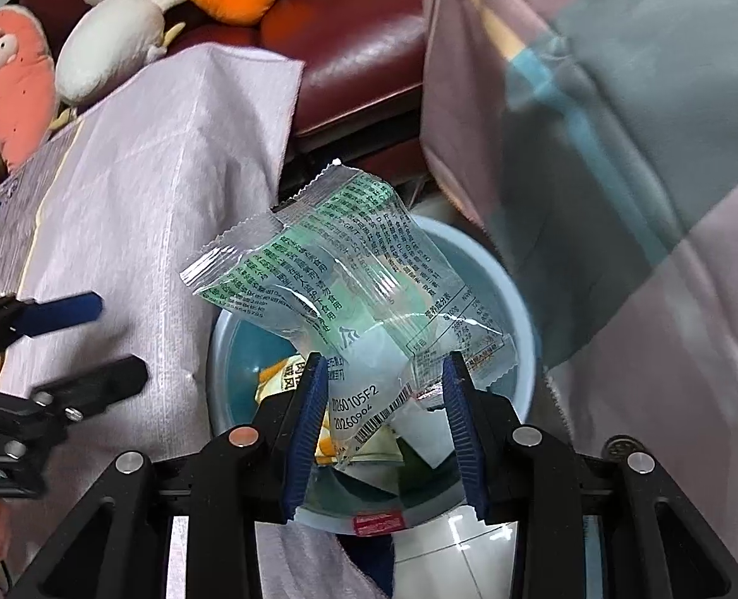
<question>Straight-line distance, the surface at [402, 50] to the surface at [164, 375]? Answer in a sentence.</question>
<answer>The straight-line distance between the surface at [402, 50] and the surface at [164, 375] is 507mm.</answer>
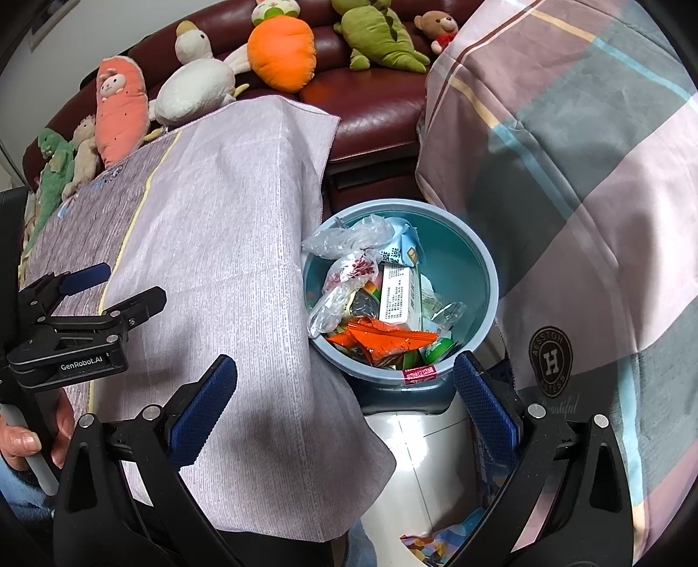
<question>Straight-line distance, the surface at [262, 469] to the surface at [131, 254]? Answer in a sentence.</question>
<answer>The straight-line distance between the surface at [262, 469] and the surface at [131, 254] is 315mm.</answer>
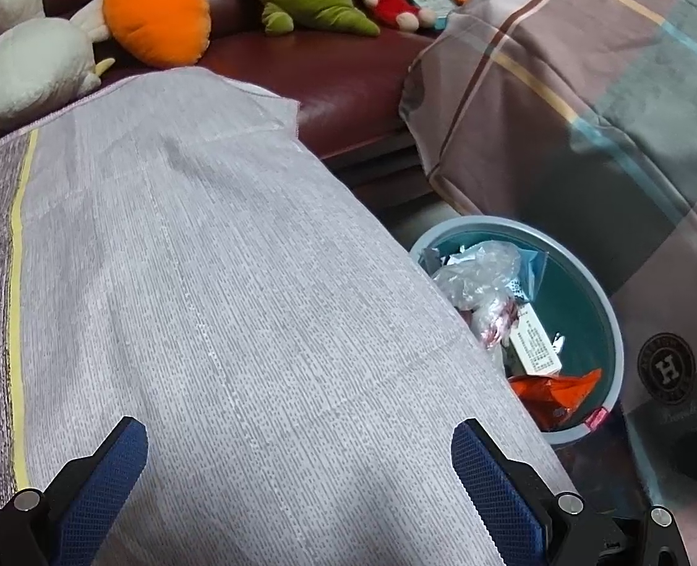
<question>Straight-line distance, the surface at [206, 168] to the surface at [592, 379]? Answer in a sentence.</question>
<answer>The straight-line distance between the surface at [206, 168] and the surface at [592, 379] is 351mm.</answer>
